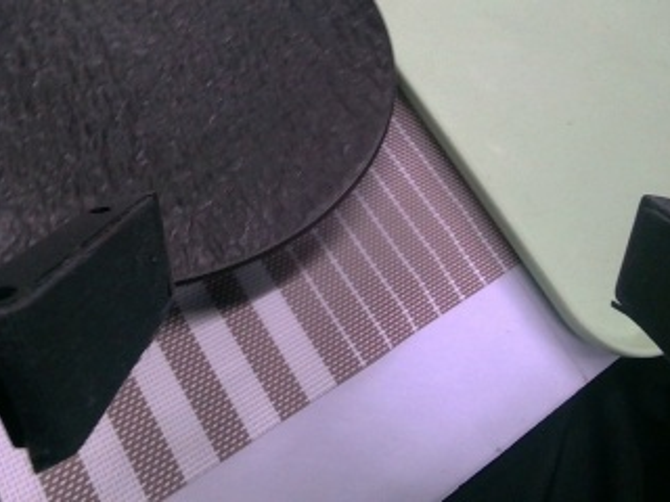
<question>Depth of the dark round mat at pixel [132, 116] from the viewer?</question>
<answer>18 centimeters</answer>
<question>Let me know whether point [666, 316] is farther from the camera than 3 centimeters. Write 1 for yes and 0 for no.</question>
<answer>1</answer>
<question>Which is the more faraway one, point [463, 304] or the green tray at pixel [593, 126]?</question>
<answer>The green tray at pixel [593, 126]</answer>
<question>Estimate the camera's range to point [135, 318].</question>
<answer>8 centimeters</answer>
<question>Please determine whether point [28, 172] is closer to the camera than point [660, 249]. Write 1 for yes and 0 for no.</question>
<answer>0</answer>
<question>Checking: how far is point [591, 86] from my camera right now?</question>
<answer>24 centimeters</answer>
